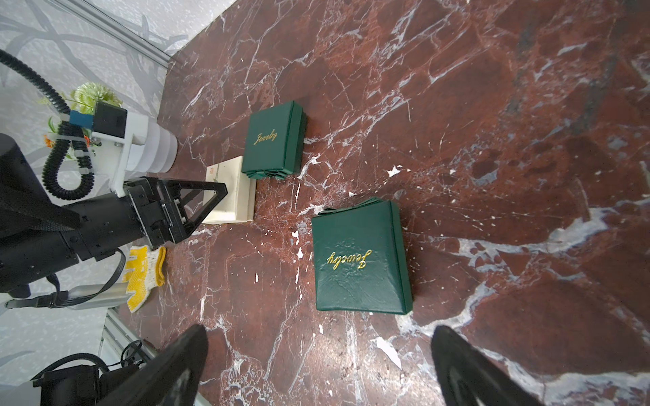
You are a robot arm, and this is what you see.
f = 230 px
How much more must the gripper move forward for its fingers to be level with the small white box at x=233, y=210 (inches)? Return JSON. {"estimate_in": 8.7}
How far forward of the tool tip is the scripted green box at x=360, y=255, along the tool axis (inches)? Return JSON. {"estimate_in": 3.8}
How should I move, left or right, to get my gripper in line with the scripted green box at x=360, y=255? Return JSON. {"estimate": "right"}
